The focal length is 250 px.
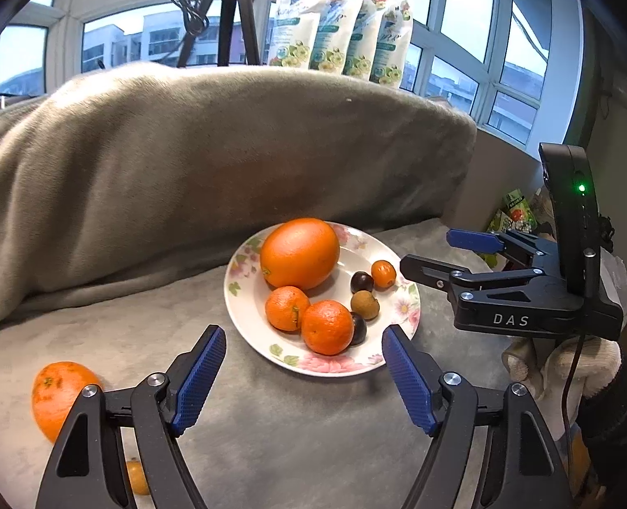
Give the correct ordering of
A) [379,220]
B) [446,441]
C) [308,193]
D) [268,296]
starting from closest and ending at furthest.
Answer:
[446,441] < [268,296] < [308,193] < [379,220]

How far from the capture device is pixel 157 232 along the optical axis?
19.2 centimetres

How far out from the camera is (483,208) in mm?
533

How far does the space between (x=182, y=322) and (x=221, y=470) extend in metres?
0.132

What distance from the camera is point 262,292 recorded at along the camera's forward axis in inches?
9.01

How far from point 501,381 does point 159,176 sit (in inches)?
14.66

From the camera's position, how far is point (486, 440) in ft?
0.455

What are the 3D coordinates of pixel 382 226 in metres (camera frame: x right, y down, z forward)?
(0.100, -0.041, 0.356)

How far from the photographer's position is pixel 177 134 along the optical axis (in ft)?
0.493

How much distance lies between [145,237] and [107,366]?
0.401 feet

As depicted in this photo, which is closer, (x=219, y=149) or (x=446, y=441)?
(x=446, y=441)

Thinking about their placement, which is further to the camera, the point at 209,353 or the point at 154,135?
the point at 154,135

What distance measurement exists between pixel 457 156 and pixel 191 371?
1.363 ft

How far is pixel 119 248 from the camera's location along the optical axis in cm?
17.9

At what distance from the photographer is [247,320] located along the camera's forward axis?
0.621 feet

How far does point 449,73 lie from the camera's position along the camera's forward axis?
1.075 m

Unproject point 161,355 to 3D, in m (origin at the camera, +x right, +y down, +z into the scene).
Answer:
(-0.126, 0.084, 0.171)

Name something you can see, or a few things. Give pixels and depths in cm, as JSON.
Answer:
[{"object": "large orange", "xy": [300, 253], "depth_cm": 20.8}, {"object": "floral plate", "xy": [407, 313], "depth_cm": 21.5}, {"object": "grey blanket", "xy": [268, 419], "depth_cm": 15.3}]
